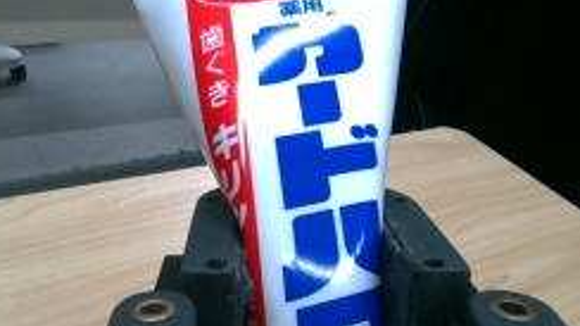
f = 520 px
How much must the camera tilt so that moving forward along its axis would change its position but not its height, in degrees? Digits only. 32
